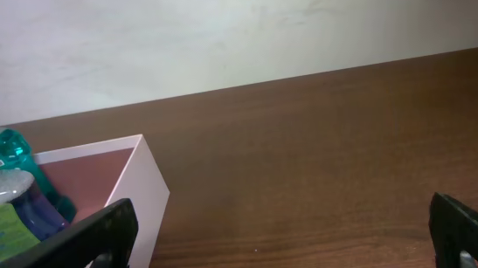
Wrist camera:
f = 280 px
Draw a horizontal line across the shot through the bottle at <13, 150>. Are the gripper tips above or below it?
below
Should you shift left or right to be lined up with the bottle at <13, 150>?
left
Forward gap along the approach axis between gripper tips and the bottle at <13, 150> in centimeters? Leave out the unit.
17.1
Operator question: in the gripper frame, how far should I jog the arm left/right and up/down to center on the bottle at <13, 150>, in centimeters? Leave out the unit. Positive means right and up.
(-26.7, -8.7)
